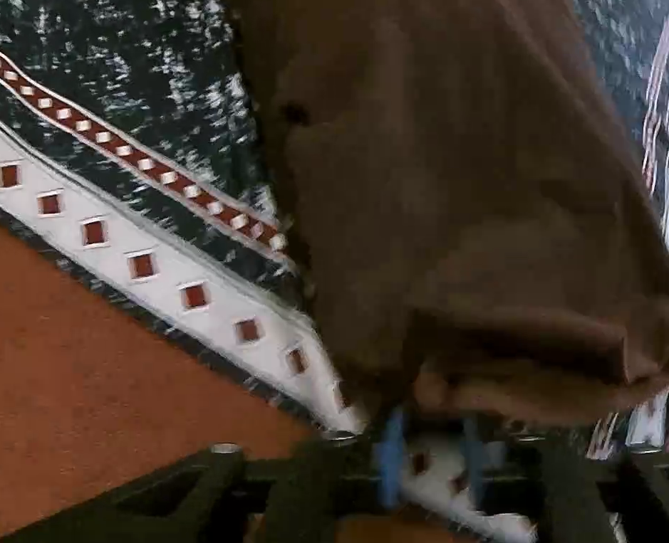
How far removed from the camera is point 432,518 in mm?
172

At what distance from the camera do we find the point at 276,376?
0.565 ft

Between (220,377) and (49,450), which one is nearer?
(49,450)

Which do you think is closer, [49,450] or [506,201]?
[49,450]

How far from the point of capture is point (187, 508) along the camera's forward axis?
7.4 cm

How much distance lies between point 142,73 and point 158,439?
0.139 meters

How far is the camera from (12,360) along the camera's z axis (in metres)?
0.143

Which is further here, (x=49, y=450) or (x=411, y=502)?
(x=411, y=502)

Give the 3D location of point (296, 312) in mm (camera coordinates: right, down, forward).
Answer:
(-13, 14, 183)

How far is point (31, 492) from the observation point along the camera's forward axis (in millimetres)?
130

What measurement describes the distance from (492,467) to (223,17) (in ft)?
0.708

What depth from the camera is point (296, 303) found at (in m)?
0.184

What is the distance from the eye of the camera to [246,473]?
0.090 metres

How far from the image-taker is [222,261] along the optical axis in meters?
0.180

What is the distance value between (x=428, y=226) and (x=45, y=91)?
156 mm

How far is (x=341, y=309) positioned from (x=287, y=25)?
10.8cm

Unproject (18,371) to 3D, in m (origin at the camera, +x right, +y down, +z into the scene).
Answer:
(-0.100, 0.029, 0.142)

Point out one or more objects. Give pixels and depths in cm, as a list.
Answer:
- dark speckled blanket (22,16): 18.4 cm
- brown garment (429,124): 17.6 cm
